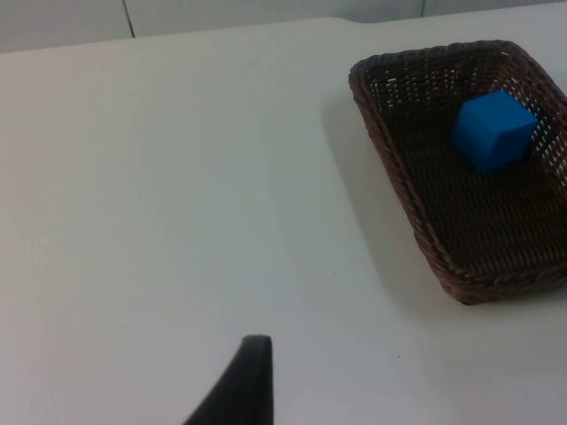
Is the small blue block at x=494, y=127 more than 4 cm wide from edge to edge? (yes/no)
Yes
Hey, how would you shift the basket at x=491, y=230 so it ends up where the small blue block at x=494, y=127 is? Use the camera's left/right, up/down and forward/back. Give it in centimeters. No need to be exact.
1 cm to the right, 9 cm up, 1 cm forward
